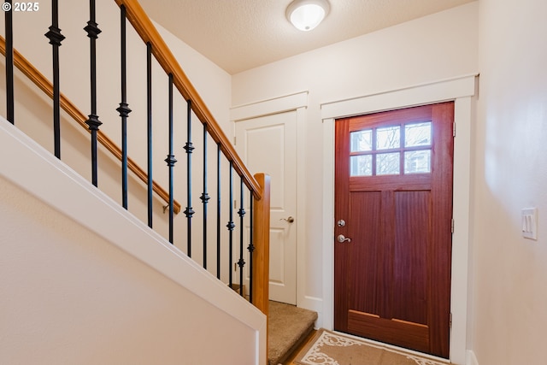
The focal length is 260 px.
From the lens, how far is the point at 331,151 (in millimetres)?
2295

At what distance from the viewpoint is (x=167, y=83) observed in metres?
2.21

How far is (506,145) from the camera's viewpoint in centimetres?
124

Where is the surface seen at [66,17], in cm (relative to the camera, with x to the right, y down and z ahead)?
(-126, -100, 155)

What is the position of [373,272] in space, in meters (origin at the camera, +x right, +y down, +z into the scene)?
(0.82, 0.74, 2.10)

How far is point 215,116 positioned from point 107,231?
2.09m

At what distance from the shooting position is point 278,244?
2564mm

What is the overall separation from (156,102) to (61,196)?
1.63 m

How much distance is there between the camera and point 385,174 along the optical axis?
2.08m

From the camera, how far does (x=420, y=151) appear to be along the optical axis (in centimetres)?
197

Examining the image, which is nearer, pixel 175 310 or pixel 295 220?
pixel 175 310

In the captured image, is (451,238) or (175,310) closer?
(175,310)

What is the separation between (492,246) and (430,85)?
1206mm

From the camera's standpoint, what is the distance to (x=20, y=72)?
1328 mm

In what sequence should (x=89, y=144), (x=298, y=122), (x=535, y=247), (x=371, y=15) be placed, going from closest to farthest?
(x=535, y=247)
(x=89, y=144)
(x=371, y=15)
(x=298, y=122)

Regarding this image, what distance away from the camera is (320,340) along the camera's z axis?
2088 millimetres

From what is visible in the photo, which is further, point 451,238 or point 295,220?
point 295,220

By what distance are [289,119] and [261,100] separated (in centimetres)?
40

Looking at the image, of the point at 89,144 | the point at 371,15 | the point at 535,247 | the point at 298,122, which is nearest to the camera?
the point at 535,247

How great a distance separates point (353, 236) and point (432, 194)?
0.69 m

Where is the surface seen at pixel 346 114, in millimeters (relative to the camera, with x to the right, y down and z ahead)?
(635, -594, 2223)

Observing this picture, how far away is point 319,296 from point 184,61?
2.47m

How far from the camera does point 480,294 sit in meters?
1.62
